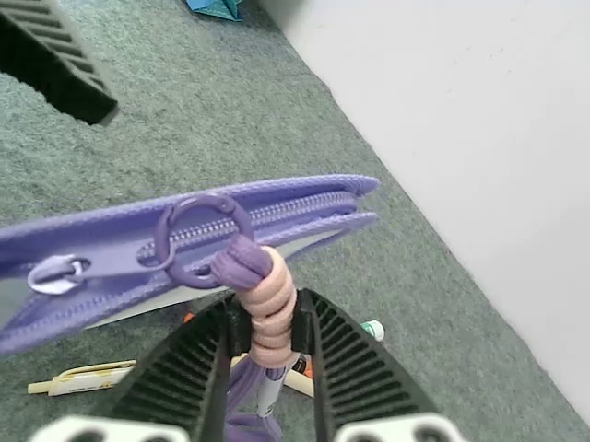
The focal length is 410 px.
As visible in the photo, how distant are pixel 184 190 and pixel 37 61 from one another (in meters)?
0.263

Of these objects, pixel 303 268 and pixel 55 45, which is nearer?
pixel 55 45

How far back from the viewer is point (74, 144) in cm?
33.9

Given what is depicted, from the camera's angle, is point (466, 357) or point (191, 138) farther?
point (466, 357)

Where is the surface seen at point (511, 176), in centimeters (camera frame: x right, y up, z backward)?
(23.7, 5.2, -47.9)

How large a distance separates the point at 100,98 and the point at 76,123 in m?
0.266

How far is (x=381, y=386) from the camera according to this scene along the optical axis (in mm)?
86

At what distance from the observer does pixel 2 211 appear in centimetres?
28.2

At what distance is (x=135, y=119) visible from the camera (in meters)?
0.386

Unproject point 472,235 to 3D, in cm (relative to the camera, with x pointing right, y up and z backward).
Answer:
(21.2, -1.7, -52.7)

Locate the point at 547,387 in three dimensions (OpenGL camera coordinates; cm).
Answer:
(29.0, -19.8, -49.8)

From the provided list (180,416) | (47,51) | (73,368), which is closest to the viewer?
(180,416)

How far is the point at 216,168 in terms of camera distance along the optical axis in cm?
40.5

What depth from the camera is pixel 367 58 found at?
21.79 inches

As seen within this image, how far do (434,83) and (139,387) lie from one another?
1.657 feet

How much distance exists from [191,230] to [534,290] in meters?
0.490

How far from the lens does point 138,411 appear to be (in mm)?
79

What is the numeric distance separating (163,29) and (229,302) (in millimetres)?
451

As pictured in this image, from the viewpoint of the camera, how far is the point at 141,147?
1.219ft

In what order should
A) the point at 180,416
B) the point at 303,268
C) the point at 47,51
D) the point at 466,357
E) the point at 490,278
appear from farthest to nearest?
the point at 490,278 > the point at 466,357 > the point at 303,268 > the point at 47,51 > the point at 180,416

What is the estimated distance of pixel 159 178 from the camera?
1.193 feet

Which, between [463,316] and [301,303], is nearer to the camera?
[301,303]

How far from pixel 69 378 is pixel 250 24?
0.508m
